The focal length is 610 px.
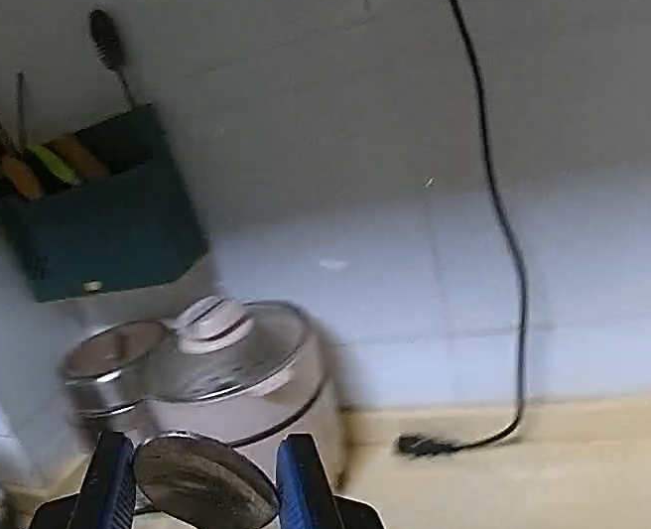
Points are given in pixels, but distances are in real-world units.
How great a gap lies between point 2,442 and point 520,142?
2.138 ft

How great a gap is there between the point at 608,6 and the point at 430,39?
0.16m

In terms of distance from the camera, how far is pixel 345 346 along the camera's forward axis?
650 mm

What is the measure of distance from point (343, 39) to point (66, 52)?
31.5 cm

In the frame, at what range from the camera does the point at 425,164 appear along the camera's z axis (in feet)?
1.81

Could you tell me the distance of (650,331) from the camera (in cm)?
53.3

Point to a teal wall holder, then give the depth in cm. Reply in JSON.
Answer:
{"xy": [98, 216], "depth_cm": 59.0}

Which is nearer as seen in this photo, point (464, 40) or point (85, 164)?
point (464, 40)

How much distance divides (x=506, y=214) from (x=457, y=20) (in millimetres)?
177

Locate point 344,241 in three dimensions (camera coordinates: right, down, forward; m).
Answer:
(0.019, -0.022, 0.607)

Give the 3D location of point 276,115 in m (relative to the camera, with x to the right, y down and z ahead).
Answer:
(-0.044, -0.143, 0.577)

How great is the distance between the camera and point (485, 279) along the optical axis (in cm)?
57.5

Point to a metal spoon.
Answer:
(213, 495)

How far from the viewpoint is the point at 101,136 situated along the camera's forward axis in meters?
0.59

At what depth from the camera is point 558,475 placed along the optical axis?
0.53m

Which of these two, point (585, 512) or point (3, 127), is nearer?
point (585, 512)

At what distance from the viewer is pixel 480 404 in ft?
2.03

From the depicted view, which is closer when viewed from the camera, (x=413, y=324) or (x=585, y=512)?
(x=585, y=512)

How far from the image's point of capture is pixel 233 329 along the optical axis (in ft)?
1.80
